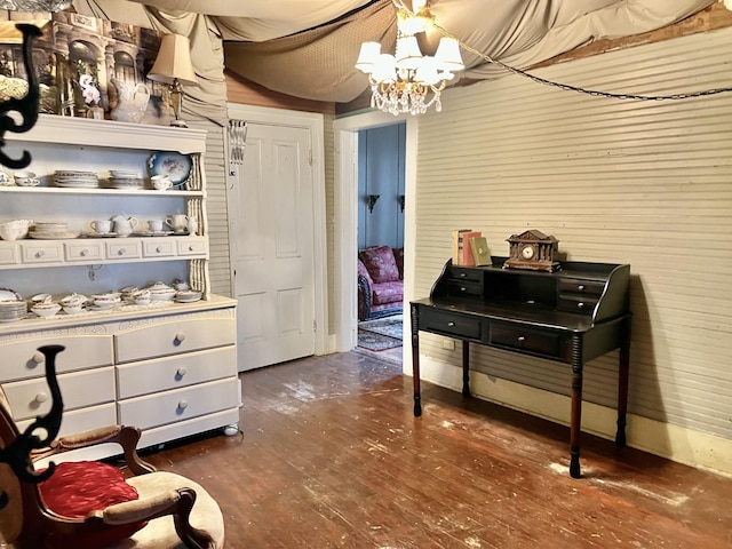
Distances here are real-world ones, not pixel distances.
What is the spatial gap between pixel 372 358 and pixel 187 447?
2079 mm

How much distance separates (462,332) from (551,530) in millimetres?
1186

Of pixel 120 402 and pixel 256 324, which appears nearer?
pixel 120 402

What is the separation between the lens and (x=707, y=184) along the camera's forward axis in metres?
2.72

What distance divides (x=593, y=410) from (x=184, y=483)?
97.3 inches

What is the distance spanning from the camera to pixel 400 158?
7.55 m

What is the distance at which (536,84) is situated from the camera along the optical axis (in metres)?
3.37

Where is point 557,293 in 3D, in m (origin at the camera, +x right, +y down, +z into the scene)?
(1.09, 0.11, 3.13)

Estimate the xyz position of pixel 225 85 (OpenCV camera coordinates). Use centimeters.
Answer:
(-101, -136, 396)

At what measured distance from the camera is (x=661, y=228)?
2.90 metres

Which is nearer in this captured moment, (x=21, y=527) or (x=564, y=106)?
(x=21, y=527)

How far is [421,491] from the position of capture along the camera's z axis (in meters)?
2.65

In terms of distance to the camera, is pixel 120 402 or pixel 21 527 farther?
pixel 120 402

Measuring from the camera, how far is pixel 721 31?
2.62 metres

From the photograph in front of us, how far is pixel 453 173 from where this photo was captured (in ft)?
12.9

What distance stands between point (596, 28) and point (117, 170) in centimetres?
277

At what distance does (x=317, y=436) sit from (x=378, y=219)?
458 centimetres

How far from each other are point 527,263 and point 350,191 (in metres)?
2.15

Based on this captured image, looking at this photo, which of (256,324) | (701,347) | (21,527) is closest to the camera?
(21,527)

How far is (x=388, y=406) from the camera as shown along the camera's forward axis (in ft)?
12.3

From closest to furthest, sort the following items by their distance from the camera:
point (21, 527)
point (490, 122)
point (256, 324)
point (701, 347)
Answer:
point (21, 527), point (701, 347), point (490, 122), point (256, 324)

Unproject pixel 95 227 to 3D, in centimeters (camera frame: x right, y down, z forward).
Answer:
(-146, -26, 296)

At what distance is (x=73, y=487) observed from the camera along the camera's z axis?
154cm
